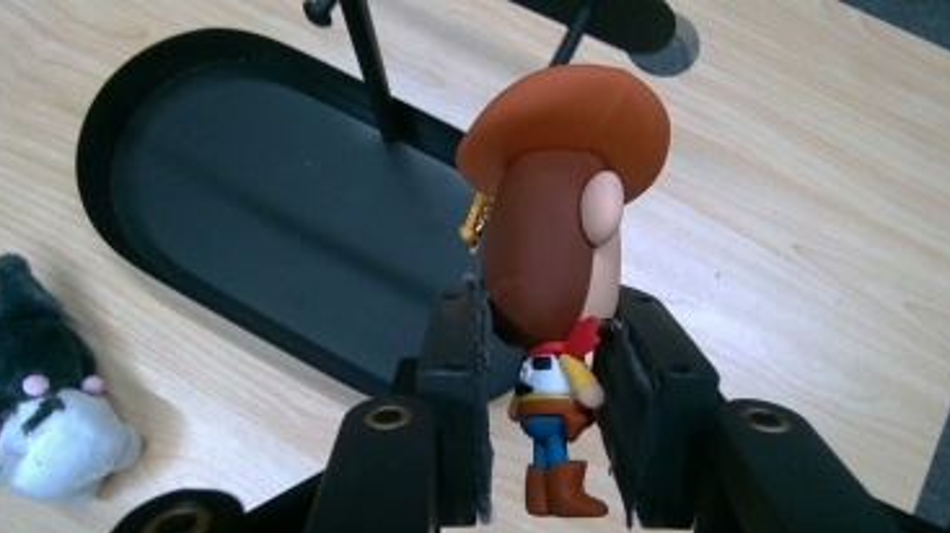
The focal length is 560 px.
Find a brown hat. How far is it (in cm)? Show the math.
Pixel: (578, 107)
Edge pixels: (473, 127), (670, 135)
Span in the image = √((670 - 473)² + (135 - 127)²) = 197 px
Actual span ≈ 3.5 cm
Depth = focal length · actual span / span in the image = 560 · 3.5 / 197 = 9.9 cm
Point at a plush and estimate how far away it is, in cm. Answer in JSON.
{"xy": [34, 417], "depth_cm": 26.7}
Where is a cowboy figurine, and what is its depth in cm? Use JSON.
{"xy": [563, 148], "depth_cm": 9.9}
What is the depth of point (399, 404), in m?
0.078
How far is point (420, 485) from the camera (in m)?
0.063
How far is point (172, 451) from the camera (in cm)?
31.5
